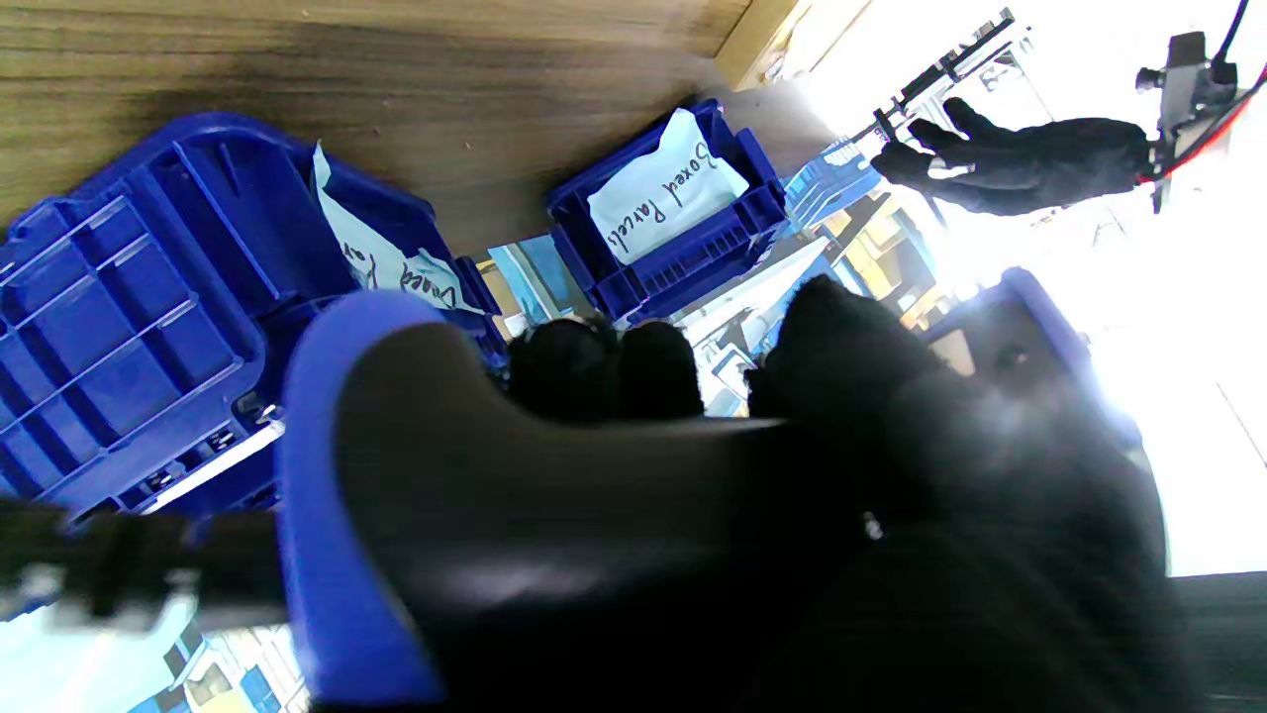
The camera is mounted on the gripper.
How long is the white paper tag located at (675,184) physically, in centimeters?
My estimate is 12.3 cm.
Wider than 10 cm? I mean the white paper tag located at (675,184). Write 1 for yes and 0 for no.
0
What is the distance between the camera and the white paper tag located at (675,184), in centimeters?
Close to 49.9 cm.
